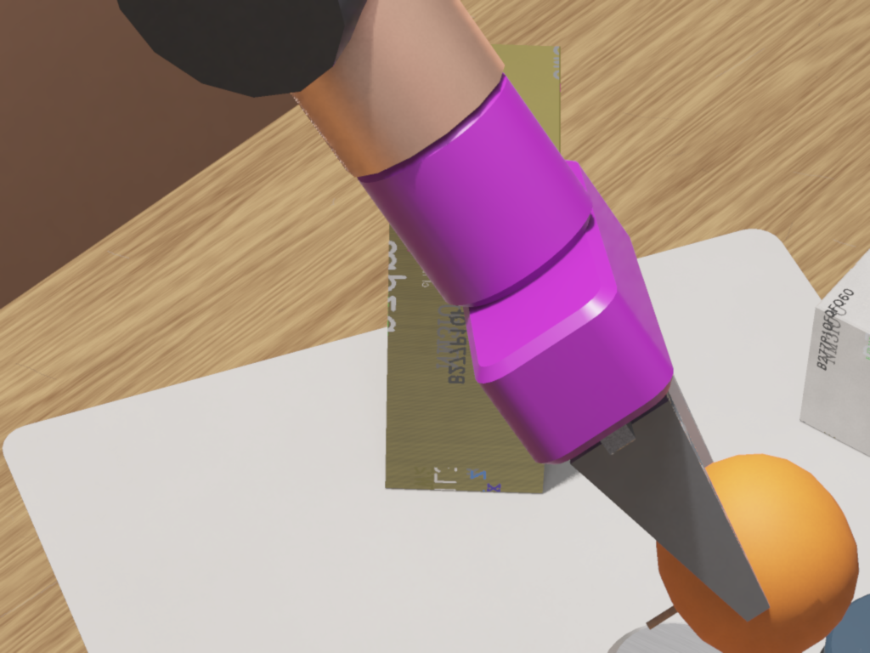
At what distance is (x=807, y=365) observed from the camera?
1427 mm

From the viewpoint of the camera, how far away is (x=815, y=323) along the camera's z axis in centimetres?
140.9

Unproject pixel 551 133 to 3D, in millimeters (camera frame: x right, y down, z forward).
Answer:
(46, -76, 1333)

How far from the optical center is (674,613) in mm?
988

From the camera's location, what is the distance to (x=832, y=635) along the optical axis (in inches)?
46.65

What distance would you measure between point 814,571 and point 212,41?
228mm

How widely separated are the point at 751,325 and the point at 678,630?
32.1 centimetres

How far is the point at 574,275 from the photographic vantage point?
913mm

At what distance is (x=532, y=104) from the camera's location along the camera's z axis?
1.345 metres

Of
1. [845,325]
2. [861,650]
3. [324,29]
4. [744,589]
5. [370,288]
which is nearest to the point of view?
[324,29]

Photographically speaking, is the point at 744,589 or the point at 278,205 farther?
the point at 278,205

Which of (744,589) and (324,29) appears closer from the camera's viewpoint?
(324,29)

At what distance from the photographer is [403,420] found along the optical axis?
54.68 inches

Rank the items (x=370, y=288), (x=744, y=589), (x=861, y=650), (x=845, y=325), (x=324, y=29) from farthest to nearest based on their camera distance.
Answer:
(x=370, y=288)
(x=845, y=325)
(x=861, y=650)
(x=744, y=589)
(x=324, y=29)

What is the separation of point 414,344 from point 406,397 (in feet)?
0.101

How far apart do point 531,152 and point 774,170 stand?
65.4 centimetres

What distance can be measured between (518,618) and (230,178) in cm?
29.0

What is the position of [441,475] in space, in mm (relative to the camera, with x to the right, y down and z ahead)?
(3, 62, 1412)

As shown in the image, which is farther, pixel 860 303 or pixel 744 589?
pixel 860 303

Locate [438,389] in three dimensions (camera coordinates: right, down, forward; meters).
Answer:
(0.002, 0.026, 1.375)

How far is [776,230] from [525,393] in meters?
0.660

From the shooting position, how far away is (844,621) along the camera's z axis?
1.189 m

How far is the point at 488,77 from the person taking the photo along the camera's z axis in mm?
918
